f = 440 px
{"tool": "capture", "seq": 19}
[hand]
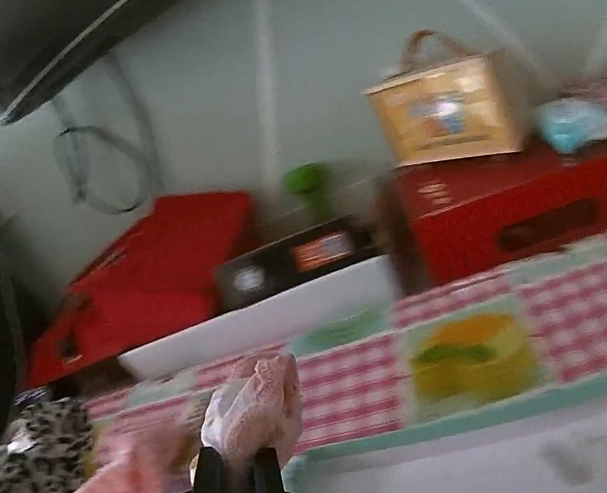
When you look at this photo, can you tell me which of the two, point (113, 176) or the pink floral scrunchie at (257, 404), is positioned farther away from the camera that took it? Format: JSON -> {"estimate": "point (113, 176)"}
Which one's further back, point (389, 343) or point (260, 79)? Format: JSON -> {"estimate": "point (260, 79)"}
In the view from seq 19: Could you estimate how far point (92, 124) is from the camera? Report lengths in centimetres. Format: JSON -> {"estimate_cm": 77.6}
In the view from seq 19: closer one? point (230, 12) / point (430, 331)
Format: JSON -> {"estimate": "point (430, 331)"}
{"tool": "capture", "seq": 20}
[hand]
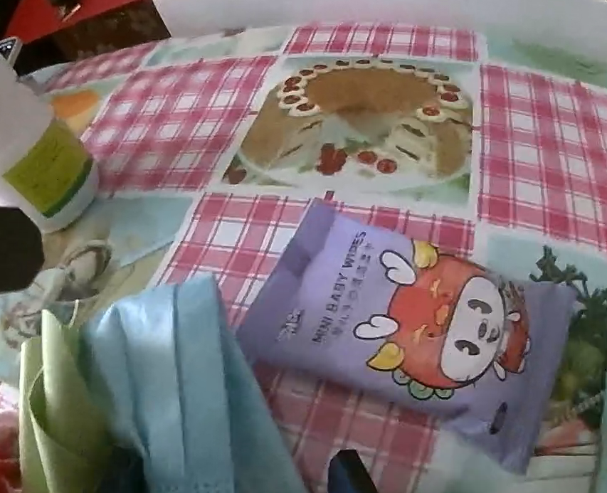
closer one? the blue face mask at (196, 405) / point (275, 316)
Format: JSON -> {"estimate": "blue face mask at (196, 405)"}
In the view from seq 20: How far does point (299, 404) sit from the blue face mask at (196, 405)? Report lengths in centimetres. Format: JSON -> {"estimate_cm": 3.9}
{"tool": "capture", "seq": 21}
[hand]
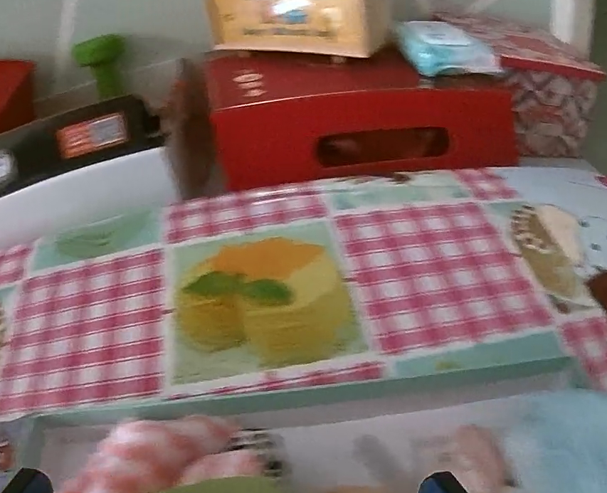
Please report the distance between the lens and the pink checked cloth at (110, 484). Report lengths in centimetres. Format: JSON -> {"estimate_cm": 12.8}
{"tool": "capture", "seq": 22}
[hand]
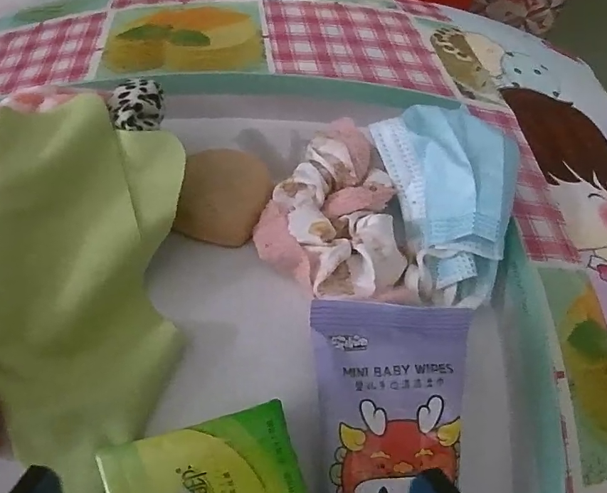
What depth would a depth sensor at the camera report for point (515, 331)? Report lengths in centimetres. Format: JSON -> {"estimate_cm": 17.6}
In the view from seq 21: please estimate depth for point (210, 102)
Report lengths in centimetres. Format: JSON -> {"estimate_cm": 41.9}
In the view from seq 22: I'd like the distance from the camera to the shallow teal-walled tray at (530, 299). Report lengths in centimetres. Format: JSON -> {"estimate_cm": 17.2}
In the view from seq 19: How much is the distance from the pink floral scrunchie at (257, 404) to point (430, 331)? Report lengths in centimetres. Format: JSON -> {"estimate_cm": 30.5}
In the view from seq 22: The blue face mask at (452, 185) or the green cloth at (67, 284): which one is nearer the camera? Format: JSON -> {"estimate": "green cloth"}
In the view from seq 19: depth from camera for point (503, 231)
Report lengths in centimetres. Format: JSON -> {"estimate_cm": 48.3}
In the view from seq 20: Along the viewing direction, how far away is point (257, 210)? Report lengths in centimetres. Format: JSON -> {"estimate_cm": 19.0}
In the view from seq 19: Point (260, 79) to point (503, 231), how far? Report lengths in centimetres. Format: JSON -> {"estimate_cm": 46.3}
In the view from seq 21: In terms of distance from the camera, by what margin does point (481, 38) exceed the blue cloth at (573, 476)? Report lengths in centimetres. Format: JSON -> {"estimate_cm": 35.5}
